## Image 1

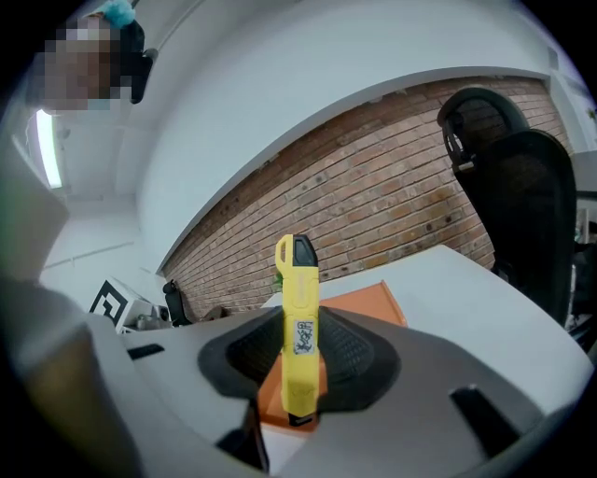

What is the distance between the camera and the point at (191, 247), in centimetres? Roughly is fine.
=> 124 cm
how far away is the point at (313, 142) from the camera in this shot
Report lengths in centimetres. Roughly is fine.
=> 63 cm
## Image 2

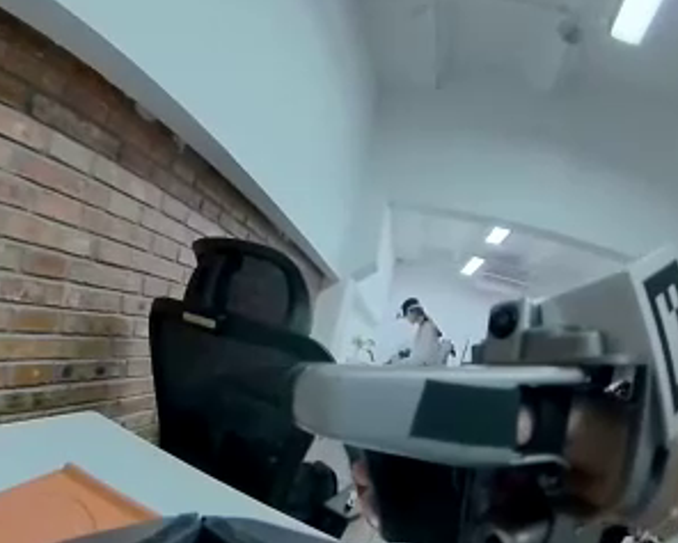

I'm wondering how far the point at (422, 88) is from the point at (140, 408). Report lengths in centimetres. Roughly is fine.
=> 322 cm
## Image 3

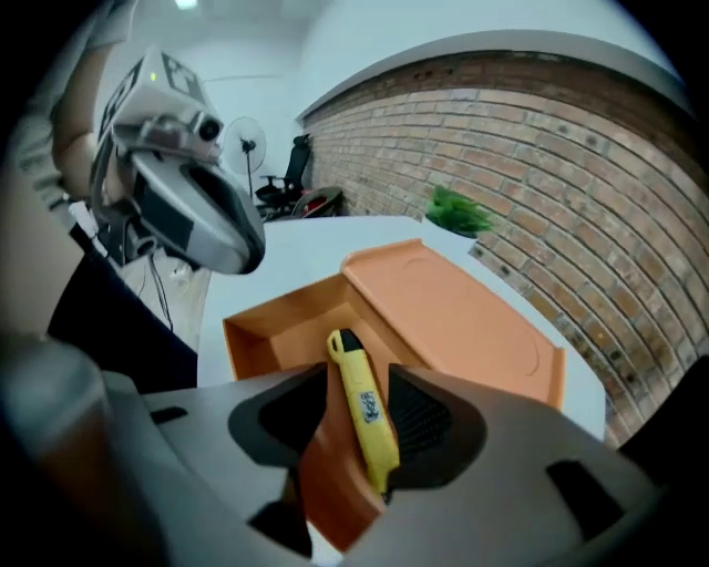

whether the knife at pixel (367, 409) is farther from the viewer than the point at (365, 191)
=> no
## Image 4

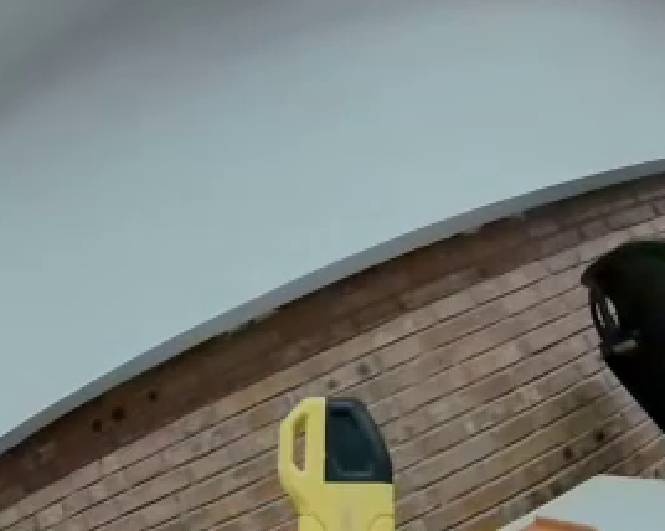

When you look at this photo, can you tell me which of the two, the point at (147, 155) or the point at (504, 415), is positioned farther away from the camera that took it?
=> the point at (147, 155)
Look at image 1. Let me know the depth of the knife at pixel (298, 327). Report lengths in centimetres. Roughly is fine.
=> 10 cm
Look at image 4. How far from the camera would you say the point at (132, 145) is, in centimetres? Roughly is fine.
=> 113 cm
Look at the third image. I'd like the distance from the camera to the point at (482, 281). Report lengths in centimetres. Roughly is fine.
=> 34 cm
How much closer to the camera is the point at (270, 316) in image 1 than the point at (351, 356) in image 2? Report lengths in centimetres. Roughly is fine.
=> 339 cm
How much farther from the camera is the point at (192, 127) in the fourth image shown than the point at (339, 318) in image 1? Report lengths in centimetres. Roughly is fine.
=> 105 cm
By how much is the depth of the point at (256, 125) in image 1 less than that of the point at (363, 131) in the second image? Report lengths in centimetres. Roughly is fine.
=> 205 cm
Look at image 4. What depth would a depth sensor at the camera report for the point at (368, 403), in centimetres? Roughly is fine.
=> 85 cm
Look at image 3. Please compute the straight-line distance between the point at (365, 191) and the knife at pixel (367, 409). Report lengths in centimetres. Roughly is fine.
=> 115 cm
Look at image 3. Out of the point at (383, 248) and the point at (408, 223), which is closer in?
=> the point at (383, 248)
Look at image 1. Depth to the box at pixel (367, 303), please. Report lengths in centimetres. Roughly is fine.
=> 24 cm
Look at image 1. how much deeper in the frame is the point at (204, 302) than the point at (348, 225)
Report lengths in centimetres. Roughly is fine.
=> 73 cm
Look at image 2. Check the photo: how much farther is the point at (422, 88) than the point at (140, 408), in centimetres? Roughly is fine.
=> 218 cm
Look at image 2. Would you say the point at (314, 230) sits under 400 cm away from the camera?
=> yes
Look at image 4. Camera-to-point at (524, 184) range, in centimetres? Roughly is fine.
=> 98 cm
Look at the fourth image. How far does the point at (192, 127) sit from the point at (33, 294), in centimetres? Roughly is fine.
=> 65 cm
